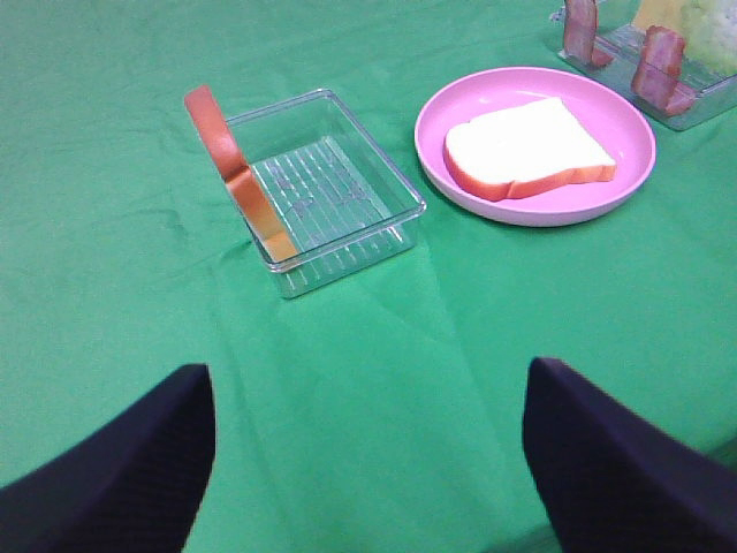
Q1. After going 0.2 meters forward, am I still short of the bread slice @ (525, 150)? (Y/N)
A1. Y

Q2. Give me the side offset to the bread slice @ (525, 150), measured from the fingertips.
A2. It comes to 14.8 centimeters right.

